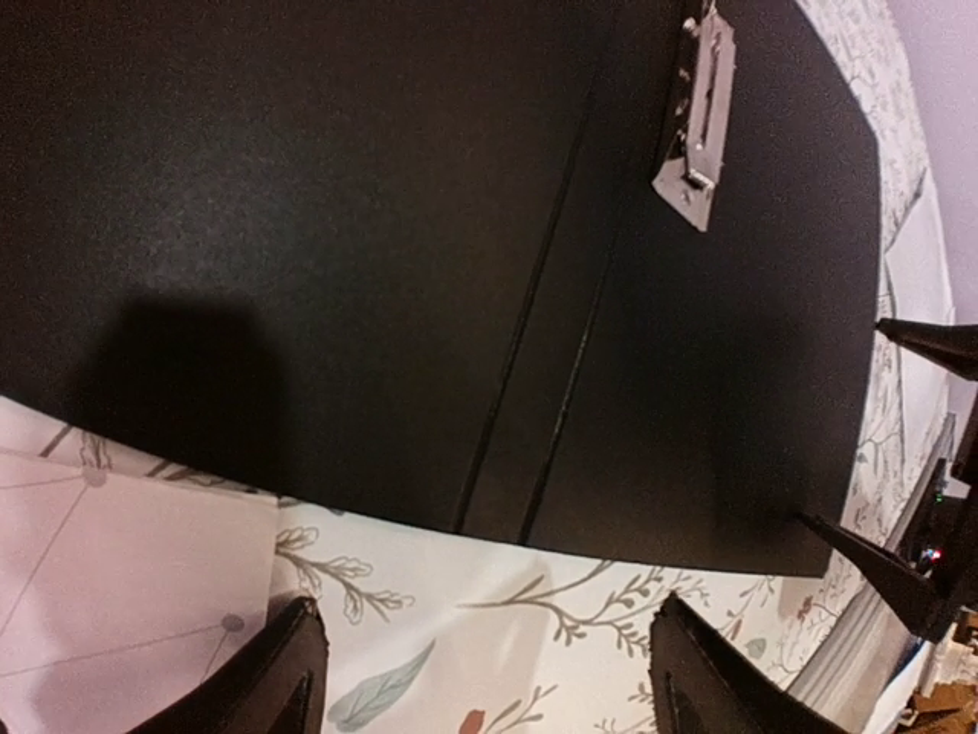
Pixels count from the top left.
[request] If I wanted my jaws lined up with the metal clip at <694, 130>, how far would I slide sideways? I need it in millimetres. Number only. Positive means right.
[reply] 66
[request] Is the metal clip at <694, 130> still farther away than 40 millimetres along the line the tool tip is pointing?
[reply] Yes.
